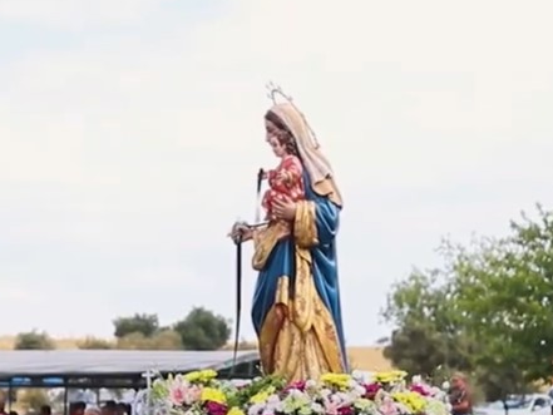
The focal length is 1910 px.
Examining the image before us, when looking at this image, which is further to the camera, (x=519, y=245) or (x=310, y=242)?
(x=519, y=245)

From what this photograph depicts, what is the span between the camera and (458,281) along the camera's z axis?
7094 centimetres

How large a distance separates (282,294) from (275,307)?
0.41 ft

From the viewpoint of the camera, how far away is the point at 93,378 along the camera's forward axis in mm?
36021

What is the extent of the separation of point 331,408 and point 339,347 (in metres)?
3.05

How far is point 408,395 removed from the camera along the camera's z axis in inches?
468

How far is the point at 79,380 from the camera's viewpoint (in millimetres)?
37575

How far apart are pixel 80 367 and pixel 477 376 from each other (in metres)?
37.2

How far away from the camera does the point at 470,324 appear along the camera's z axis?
55.4 m

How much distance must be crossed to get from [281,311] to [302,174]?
1046 mm

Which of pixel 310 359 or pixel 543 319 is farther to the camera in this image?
pixel 543 319

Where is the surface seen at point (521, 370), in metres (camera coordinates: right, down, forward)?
(6.42, 4.28, 50.23)

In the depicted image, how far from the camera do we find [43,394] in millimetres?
72943

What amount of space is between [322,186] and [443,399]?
104 inches

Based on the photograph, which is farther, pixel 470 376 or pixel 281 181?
pixel 470 376

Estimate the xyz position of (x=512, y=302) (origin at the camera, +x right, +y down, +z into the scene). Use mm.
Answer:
(5960, 2410, 48405)

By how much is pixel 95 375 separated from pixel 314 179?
21.2 metres

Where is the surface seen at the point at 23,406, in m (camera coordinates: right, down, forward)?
(-9.38, 7.38, 70.68)

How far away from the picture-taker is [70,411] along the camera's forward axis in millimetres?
32417

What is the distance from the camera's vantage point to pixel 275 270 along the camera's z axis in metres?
14.5

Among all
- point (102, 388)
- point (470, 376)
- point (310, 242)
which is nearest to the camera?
point (310, 242)

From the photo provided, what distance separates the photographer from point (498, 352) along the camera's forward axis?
4846 centimetres

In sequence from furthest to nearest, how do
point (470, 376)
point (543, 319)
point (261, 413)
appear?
point (470, 376) > point (543, 319) > point (261, 413)
